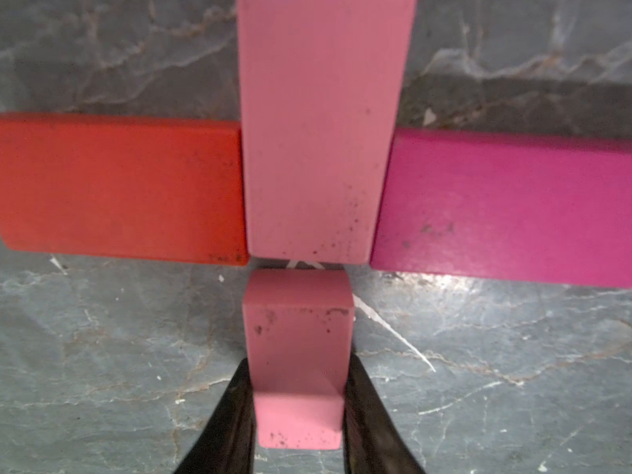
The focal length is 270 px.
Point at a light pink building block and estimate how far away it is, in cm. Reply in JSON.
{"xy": [296, 335], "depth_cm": 6.9}
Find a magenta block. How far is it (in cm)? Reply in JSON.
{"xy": [517, 209], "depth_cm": 5.3}
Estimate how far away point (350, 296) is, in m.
0.069
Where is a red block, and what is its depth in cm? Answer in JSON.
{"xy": [105, 187], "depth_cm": 5.6}
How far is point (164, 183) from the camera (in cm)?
5.5
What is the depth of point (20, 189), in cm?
5.8
